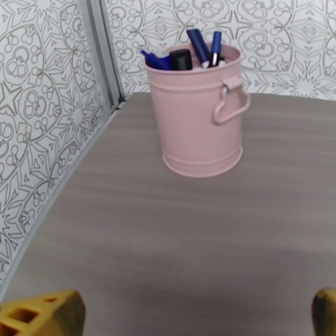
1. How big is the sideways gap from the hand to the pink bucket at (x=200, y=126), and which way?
5 mm right
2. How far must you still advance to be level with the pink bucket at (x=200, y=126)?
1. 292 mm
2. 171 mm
2.
